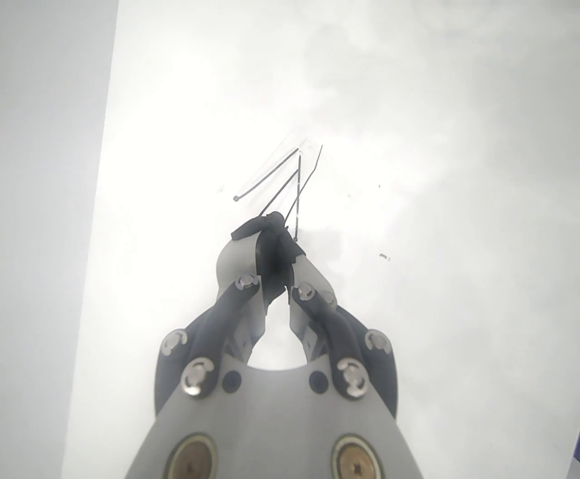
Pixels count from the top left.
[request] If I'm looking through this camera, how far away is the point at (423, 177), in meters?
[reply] 0.22 meters
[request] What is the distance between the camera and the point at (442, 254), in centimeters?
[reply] 21 centimeters
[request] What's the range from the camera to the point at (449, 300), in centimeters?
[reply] 21 centimeters
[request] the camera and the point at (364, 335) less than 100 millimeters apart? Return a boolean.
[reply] True
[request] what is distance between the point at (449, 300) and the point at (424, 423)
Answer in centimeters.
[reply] 14 centimeters
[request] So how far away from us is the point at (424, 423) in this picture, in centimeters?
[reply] 22 centimeters
